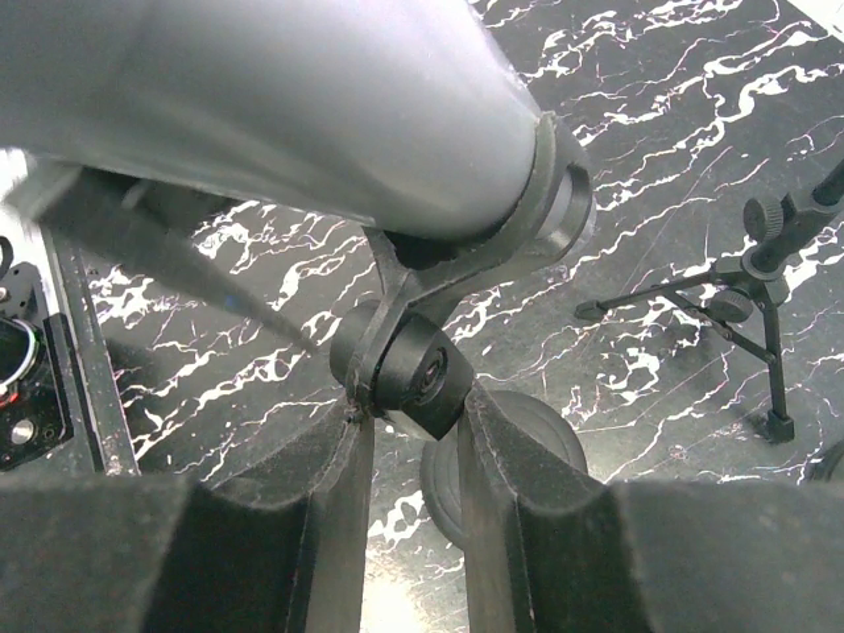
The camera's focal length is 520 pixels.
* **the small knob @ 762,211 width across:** 18mm
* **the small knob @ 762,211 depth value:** 235mm
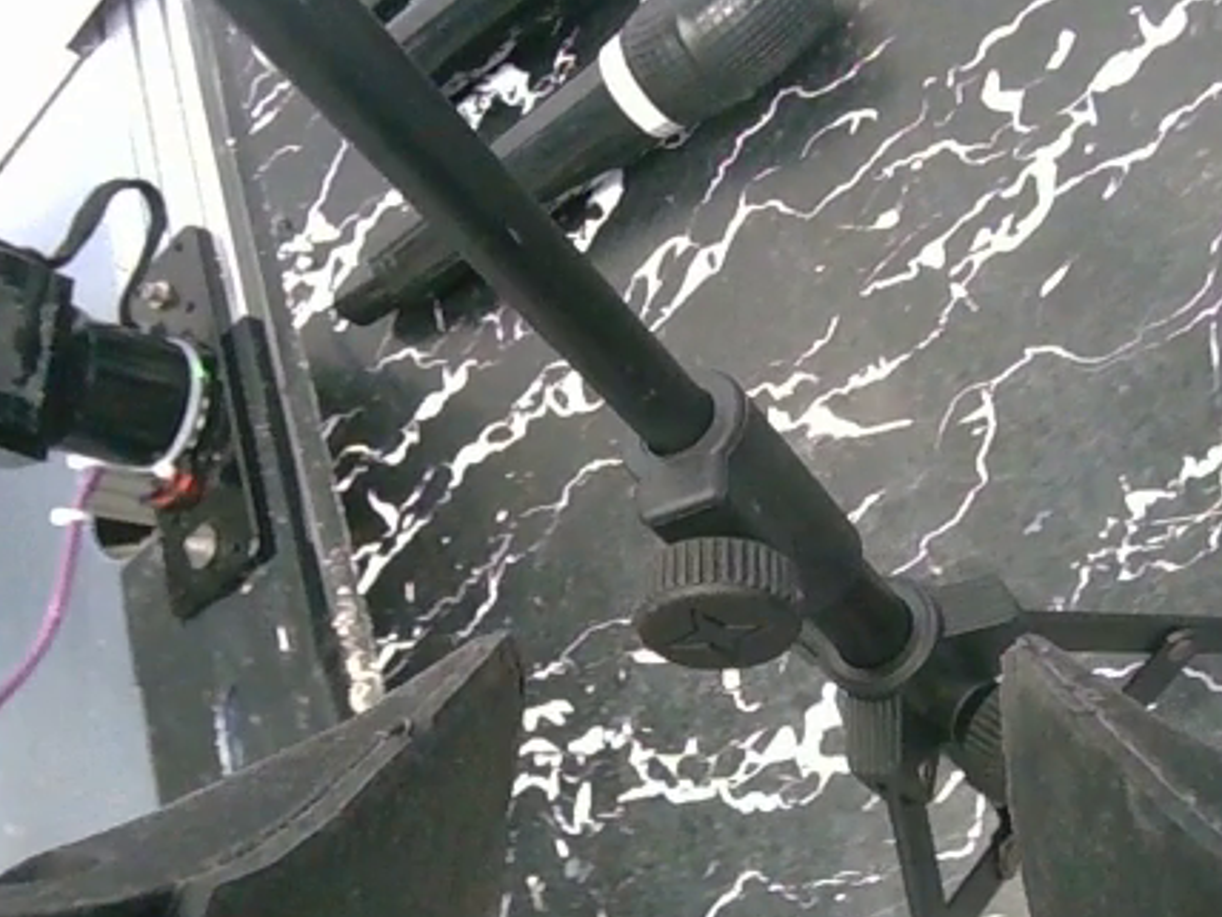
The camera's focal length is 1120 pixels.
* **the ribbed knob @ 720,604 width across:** 19mm
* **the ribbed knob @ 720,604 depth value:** 139mm
